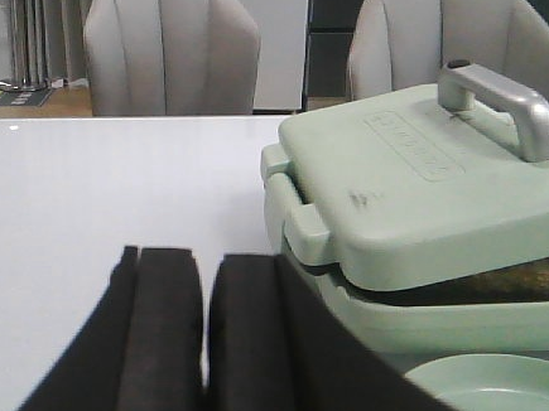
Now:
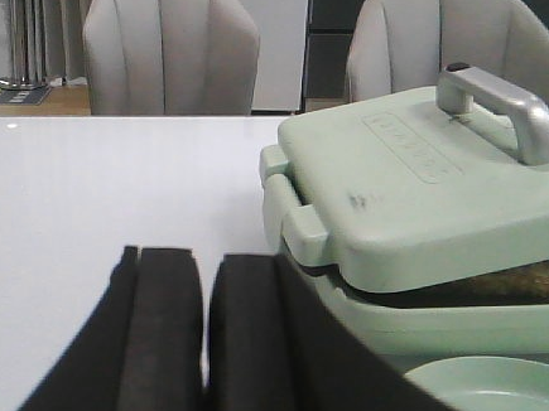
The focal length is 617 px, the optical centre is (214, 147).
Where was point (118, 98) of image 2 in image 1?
[119, 99]
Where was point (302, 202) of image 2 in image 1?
[303, 201]
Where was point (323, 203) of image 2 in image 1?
[324, 202]
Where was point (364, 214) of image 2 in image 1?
[365, 213]
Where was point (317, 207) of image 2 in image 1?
[318, 206]
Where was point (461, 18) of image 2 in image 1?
[461, 15]
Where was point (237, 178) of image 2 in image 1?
[239, 177]
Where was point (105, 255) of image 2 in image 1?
[106, 255]
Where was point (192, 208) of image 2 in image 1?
[193, 208]
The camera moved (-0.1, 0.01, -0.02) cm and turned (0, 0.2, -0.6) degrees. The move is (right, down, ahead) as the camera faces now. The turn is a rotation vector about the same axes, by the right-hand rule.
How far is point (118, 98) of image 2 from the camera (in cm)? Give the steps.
In image 1: (119, 99)
Lens distortion: small
With the camera's turn undone = (119, 99) rotated by (0, -0.2, 0.6) degrees = (117, 98)
Disparity in x = 117 − 118 = -1 px, too small to triangulate
Depth ≈ 165.2 cm
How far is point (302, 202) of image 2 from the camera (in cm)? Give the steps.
In image 1: (303, 201)
Lens distortion: small
With the camera's turn undone = (303, 201) rotated by (0, -0.2, 0.6) degrees = (300, 202)
Disparity in x = 300 − 302 = -2 px, too small to triangulate
Depth ≈ 47.4 cm
